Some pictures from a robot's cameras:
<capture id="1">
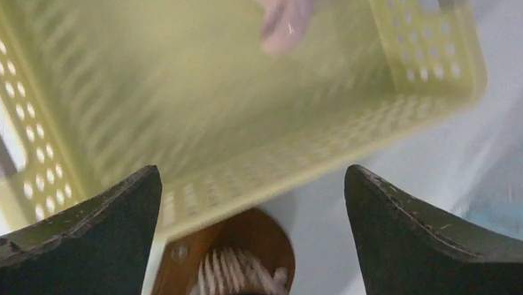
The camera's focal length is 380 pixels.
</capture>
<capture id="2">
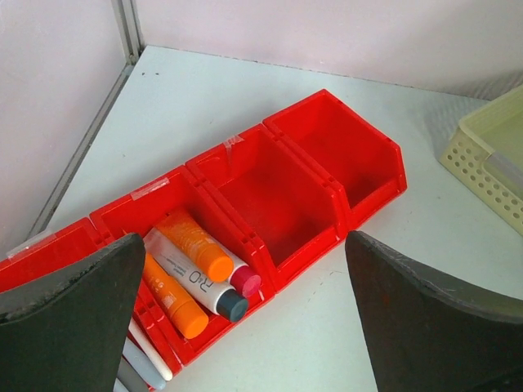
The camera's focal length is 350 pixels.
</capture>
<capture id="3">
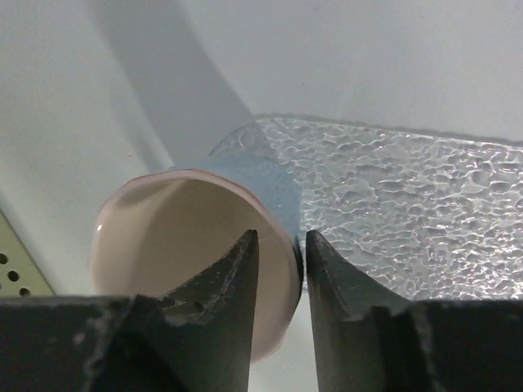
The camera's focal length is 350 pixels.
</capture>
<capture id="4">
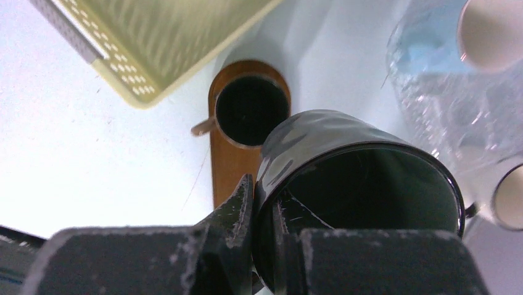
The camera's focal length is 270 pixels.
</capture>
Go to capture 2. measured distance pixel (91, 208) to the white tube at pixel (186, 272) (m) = 0.19
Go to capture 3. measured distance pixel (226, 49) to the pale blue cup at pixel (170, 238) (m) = 0.13
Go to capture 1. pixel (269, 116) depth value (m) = 0.30
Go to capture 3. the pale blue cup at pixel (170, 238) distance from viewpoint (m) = 0.18
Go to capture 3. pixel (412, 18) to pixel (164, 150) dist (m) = 0.18
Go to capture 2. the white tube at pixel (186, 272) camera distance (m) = 0.36
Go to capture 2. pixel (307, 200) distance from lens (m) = 0.45
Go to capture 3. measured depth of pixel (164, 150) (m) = 0.25
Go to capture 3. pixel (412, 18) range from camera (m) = 0.20
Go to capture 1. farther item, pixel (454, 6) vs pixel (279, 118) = pixel (279, 118)
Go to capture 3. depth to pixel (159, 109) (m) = 0.24
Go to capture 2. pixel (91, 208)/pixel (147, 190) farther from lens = pixel (91, 208)
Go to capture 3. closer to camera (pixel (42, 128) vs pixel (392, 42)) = pixel (392, 42)
